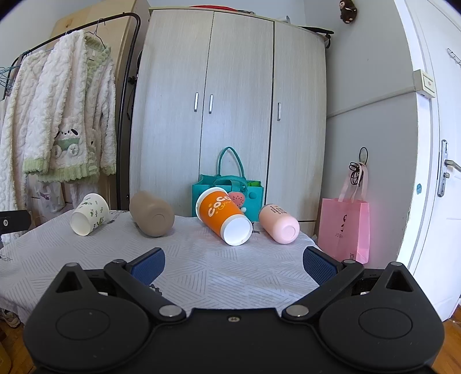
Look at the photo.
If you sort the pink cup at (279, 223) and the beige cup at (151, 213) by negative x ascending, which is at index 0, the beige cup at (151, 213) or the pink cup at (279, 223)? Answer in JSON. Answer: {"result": "the pink cup"}
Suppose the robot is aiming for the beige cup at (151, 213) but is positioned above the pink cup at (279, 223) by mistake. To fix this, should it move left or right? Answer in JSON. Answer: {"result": "left"}
